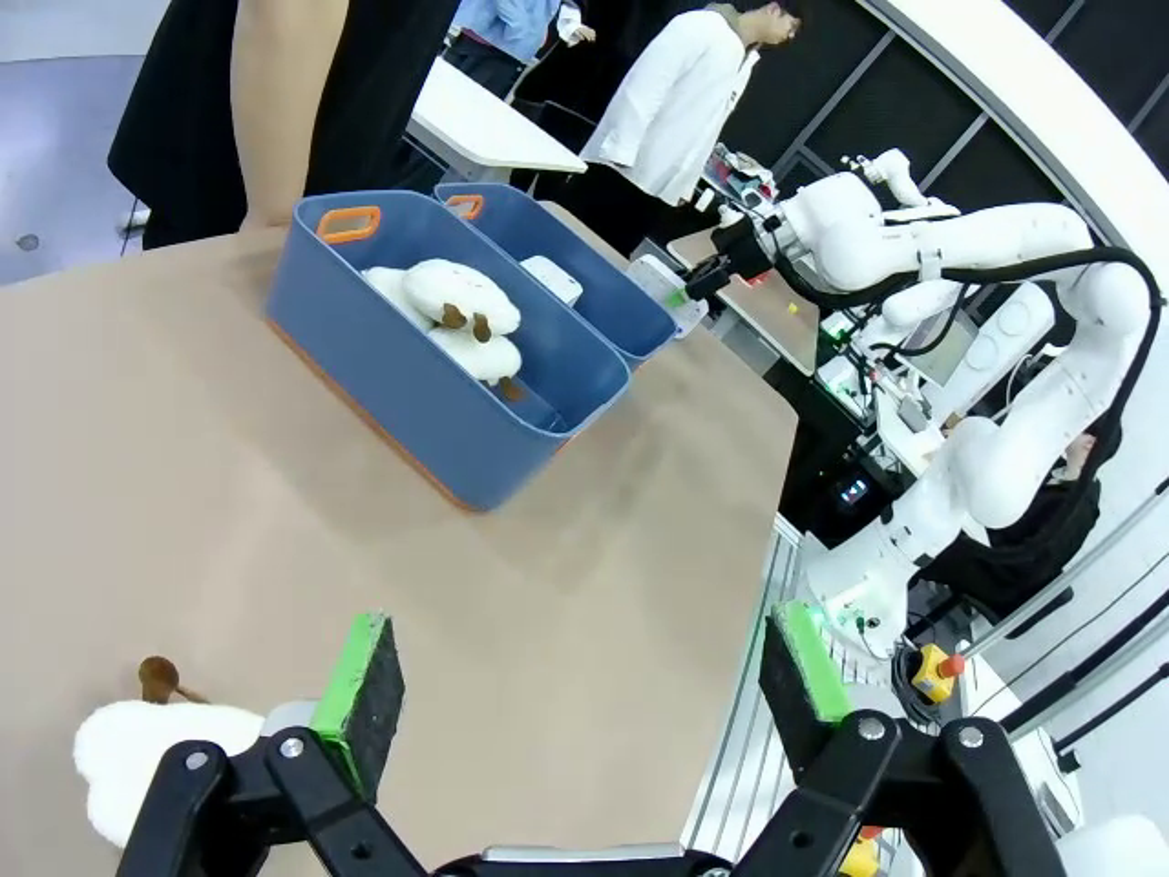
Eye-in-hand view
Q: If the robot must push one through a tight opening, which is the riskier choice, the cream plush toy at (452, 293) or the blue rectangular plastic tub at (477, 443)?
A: the blue rectangular plastic tub
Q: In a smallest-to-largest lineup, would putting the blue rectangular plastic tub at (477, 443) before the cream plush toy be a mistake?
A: yes
